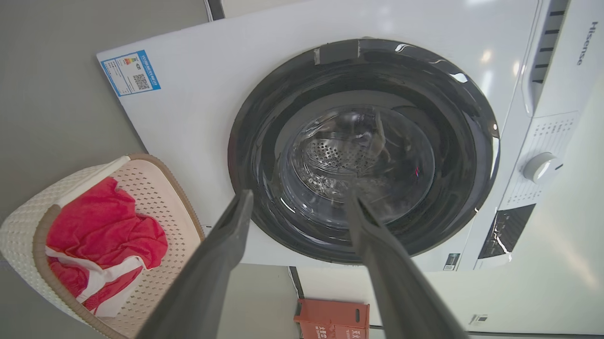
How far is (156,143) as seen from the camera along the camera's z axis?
486 millimetres

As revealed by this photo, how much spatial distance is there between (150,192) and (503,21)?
0.602 m

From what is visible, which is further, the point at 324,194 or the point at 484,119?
the point at 324,194

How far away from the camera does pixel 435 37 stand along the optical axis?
12.13 inches

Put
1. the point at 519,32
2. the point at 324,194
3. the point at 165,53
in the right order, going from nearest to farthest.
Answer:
the point at 519,32 < the point at 165,53 < the point at 324,194

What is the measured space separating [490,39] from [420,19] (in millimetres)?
97

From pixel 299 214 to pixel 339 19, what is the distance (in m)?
0.381

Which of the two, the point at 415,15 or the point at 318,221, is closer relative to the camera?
the point at 415,15

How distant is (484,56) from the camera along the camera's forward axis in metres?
0.306

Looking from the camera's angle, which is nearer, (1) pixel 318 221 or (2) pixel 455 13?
(2) pixel 455 13

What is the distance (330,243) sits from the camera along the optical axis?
532 mm

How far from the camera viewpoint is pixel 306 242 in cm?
53.4

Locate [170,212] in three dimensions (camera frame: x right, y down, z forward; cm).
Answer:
(-25.2, 9.7, 44.1)

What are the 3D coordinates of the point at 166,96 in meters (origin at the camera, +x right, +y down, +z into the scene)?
(-0.254, -0.123, 0.431)

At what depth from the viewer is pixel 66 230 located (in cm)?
33.0

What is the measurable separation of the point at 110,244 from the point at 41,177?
141 millimetres

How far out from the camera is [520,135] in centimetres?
34.8

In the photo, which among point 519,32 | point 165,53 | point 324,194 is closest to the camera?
point 519,32

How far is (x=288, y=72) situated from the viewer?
0.359m

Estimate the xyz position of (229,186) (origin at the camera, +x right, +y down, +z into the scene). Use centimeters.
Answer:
(-16.1, 5.4, 51.5)

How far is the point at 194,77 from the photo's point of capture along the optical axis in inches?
15.92

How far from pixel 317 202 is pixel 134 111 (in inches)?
16.81

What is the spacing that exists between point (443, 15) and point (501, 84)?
0.130 m
